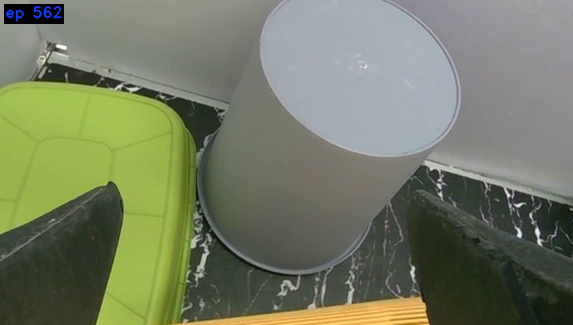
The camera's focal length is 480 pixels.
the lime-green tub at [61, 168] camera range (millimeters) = 515
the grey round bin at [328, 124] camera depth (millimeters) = 393
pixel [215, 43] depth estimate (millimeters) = 625
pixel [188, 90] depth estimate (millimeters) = 700
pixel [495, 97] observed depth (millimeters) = 636
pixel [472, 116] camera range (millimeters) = 671
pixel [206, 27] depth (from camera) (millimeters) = 603
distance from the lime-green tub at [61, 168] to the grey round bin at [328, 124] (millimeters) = 307
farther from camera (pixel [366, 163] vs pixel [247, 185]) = pixel [247, 185]
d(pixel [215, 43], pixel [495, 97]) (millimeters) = 375
